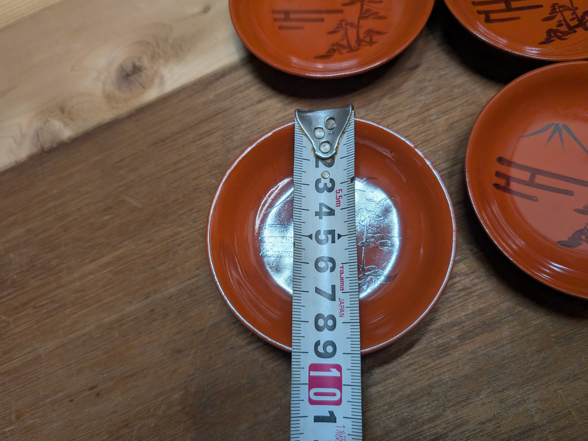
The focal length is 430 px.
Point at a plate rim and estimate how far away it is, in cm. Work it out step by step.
Pixel: (363, 350)
Edge pixels: (206, 239), (456, 240)
Size in pixels = √((456 − 206)² + (240 − 239)²) = 250 px
True size ≈ 8.8 cm
Distance = focal length × true size / size in pixels = 430 × 8.8 / 250 = 15.1 cm
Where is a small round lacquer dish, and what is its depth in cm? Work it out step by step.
Pixel: (381, 237)
Edge pixels: (208, 237), (453, 233)
Size in pixels = √((453 − 208)² + (237 − 233)²) = 245 px
True size ≈ 9.7 cm
Distance = focal length × true size / size in pixels = 430 × 9.7 / 245 = 17.0 cm
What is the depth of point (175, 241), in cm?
18.4
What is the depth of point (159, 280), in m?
0.18
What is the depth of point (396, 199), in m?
0.17
